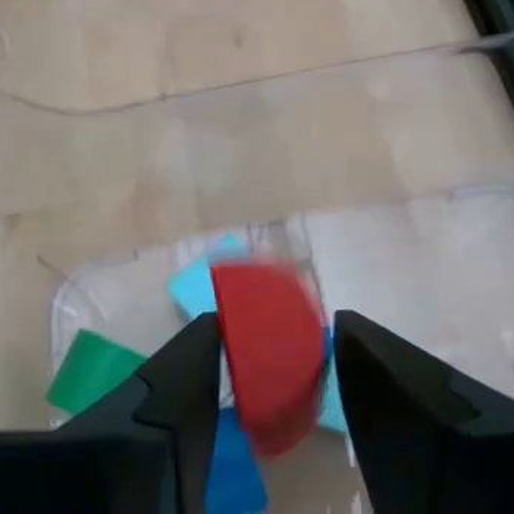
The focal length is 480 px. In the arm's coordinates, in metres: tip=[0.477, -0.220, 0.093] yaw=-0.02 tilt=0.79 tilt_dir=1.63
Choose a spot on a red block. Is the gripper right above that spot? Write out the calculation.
Red block: at (268, 351)
Where the gripper would land: (275, 335)
Error right in the image ≈ -0.002 m
Error up in the image ≈ -0.006 m
Image right, in the arm's axes = (cos(yaw), sin(yaw)) = (cos(-0.02), sin(-0.02)) = (1.000, -0.020)
Image up, in the arm's axes = (-sin(yaw), cos(yaw)) = (0.020, 1.000)
Move = error right * image right + error up * image up = -0.002 * (1.000, -0.020) + (-0.006) * (0.020, 1.000) = (-0.002, -0.006) m
Target = tip + move = (0.477, -0.220) + (-0.002, -0.006) = (0.475, -0.226) m
Length of the move = sqrt((-0.002)^2 + (-0.006)^2) = 0.006 m
Lined up (within 0.02 m)? 0.006 < 0.02, so yes
